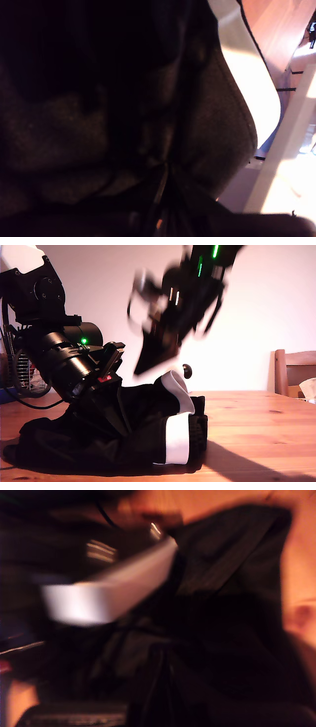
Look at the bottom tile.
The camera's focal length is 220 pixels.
- Please report the distance between the lens and the spot at pixel 186,511.
- It's 10.7 inches away.
- Checking: how far is the spot at pixel 304,575 from my camera right now?
- It's 8.6 inches away.
- Measure the straight-line distance from the spot at pixel 304,575 to the spot at pixel 291,595.
- Best guess: 1.0 inches.
- In this photo, does the spot at pixel 152,576 lie less than 3 inches from the point the shot was taken from? Return a boolean.
- False
- How far is the spot at pixel 152,576 from the spot at pixel 301,536?
- Just about 8.0 inches.
- Estimate the true distance between the spot at pixel 291,525 and the spot at pixel 186,511.
- Close to 4.5 inches.
- What's the range from the camera to the spot at pixel 301,536?
- I'd estimate 9.1 inches.
- How far away from the viewer does the spot at pixel 291,525 sit?
- It's about 9.3 inches away.
